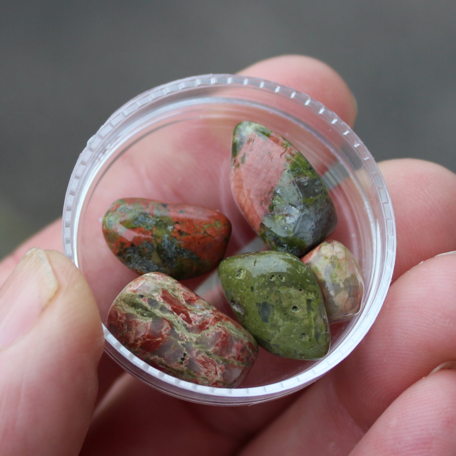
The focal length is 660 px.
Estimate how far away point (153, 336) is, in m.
0.09
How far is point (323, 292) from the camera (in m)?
0.10
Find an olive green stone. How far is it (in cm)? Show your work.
Pixel: (278, 303)
Endpoints: (235, 256), (324, 355)
Apparent span = √((324 − 235)² + (355 − 256)²) = 133 px
Physical span ≈ 1.9 cm
Depth = focal length × physical span / apparent span = 660 × 1.9 / 133 = 9.4 cm
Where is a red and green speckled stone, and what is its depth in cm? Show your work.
Pixel: (181, 332)
Endpoints: (116, 298), (248, 369)
Apparent span = √((248 − 116)² + (369 − 298)²) = 150 px
Physical span ≈ 2.1 cm
Depth = focal length × physical span / apparent span = 660 × 2.1 / 150 = 9.2 cm
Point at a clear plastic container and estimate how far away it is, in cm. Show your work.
Pixel: (197, 172)
Endpoints: (95, 136), (384, 293)
Apparent span = √((384 − 95)² + (293 − 136)²) = 329 px
Physical span ≈ 5.6 cm
Depth = focal length × physical span / apparent span = 660 × 5.6 / 329 = 11.2 cm
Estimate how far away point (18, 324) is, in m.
0.09
